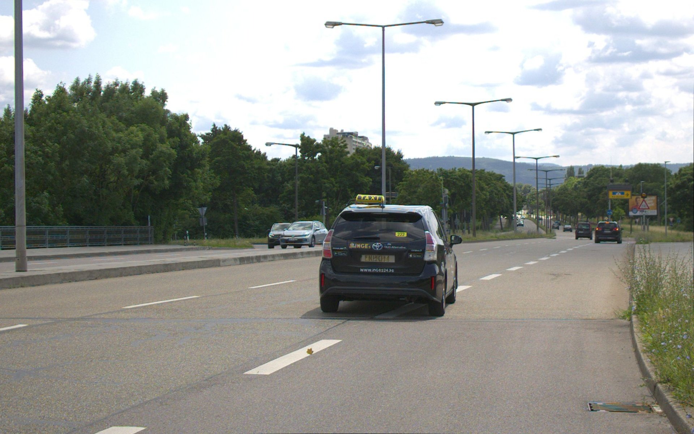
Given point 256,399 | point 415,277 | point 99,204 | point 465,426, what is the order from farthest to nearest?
point 99,204 → point 415,277 → point 256,399 → point 465,426

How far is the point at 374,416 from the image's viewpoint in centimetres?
912

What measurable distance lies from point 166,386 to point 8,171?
52663 mm

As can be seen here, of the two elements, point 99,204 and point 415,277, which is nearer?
point 415,277

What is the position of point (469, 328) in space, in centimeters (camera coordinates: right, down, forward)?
(159, 147, 1576)

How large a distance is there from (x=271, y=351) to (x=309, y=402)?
3363 mm

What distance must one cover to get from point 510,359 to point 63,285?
39.0 ft

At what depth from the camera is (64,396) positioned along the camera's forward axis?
32.2 ft

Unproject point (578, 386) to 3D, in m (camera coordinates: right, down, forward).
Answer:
(2.05, 1.52, 10.89)

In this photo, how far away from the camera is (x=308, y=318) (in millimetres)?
16674

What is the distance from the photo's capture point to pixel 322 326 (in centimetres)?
1599

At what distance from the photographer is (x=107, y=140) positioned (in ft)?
212

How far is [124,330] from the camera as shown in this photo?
583 inches

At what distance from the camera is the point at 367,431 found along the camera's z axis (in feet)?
28.2

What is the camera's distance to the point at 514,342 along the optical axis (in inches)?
564

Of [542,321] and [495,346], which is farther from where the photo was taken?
[542,321]

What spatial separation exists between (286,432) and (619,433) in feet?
7.61

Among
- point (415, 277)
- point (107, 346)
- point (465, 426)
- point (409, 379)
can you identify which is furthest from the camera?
point (415, 277)

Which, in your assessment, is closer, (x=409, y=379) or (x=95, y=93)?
(x=409, y=379)

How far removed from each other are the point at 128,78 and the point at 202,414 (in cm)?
6618

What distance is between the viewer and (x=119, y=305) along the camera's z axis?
60.4 feet

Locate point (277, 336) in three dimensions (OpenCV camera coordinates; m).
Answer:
(-0.79, 1.44, 14.45)

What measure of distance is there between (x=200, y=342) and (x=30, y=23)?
11818 mm
